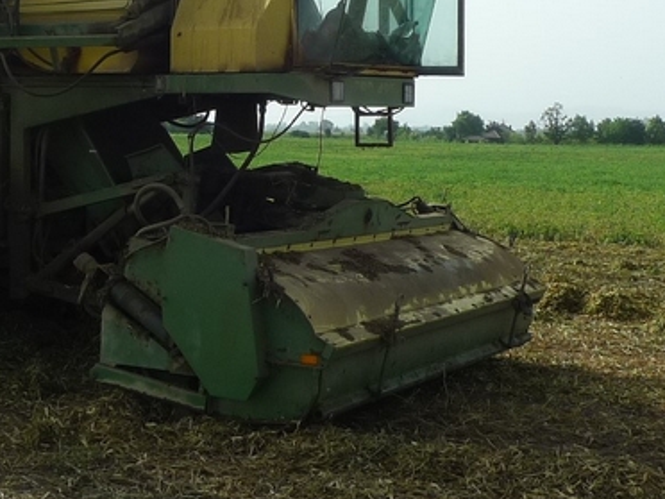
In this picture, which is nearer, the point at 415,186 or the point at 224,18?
the point at 224,18

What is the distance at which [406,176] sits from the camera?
40.2 m

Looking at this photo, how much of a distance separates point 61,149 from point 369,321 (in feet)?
8.22

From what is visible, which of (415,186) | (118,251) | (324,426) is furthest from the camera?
(415,186)

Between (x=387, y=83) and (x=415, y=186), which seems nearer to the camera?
(x=387, y=83)

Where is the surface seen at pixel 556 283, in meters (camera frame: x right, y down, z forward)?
(1.92, 0.28, 11.80)

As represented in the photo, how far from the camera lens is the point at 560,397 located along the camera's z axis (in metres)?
7.44

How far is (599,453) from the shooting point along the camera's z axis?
6223mm

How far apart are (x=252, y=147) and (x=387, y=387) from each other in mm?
1960

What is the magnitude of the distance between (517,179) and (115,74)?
2898 centimetres

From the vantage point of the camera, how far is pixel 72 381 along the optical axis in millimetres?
7507

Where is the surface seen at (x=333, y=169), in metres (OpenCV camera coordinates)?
(0.01, -2.17, 36.42)

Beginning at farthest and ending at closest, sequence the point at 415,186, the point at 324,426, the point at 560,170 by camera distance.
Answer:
the point at 560,170 > the point at 415,186 > the point at 324,426

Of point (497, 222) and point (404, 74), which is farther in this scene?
point (497, 222)

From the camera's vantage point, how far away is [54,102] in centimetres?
781

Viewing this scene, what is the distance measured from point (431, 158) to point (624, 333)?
1834 inches

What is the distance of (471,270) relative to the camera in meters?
7.71

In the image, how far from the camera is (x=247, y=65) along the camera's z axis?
6.91 m

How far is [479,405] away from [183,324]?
5.52ft

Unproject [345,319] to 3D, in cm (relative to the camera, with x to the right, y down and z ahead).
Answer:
(6, 32, 641)

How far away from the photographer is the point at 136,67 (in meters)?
7.54

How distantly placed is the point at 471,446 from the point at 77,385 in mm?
2360

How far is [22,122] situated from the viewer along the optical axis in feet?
26.0
